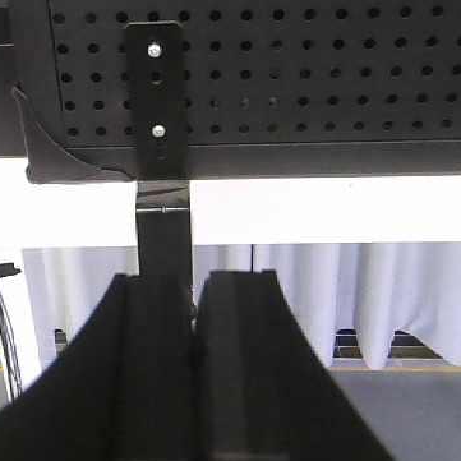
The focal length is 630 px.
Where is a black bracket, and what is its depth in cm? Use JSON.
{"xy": [152, 42], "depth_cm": 32.8}
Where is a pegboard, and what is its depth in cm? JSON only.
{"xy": [351, 9], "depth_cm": 32.1}
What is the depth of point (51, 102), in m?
0.347
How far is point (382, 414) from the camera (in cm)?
126.5
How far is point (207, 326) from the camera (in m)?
0.097
